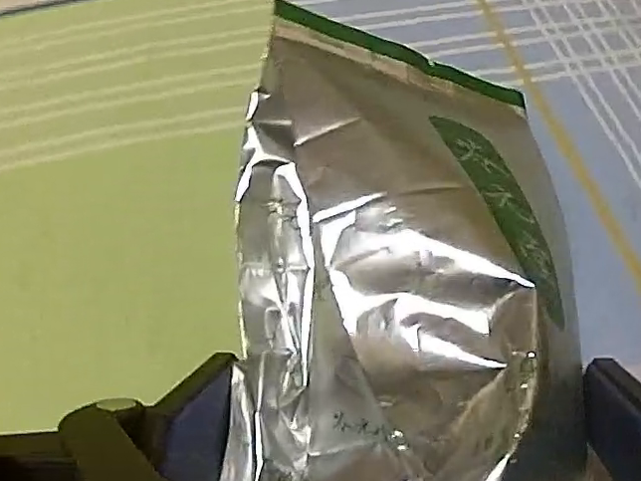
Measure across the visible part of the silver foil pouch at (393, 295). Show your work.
Physical size: about 6.7 cm
Edges: (236, 284), (574, 309)
Apparent size = sqrt((574 - 236)^2 + (309 - 284)^2) = 339 px
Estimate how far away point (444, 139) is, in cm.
16.2
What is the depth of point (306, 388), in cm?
13.1
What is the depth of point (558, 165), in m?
0.218
